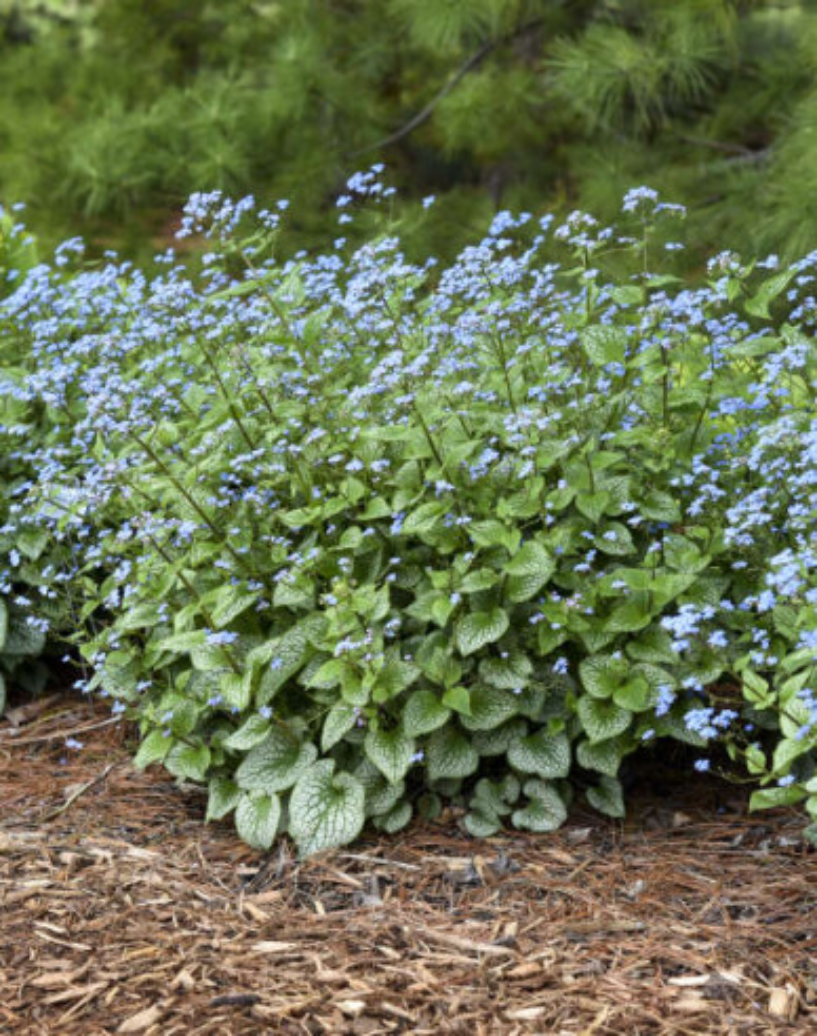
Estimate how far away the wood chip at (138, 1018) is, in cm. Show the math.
Edge pixels: (118, 1033), (162, 1009)
True span ≈ 9.2 cm
Apparent span = sqrt((162 - 118)^2 + (1033 - 1009)^2) = 50 px
Focal length ≈ 1310 px
Distance from the camera = focal length * true span / apparent span = 1310 * 9.2 / 50 = 241.0 cm
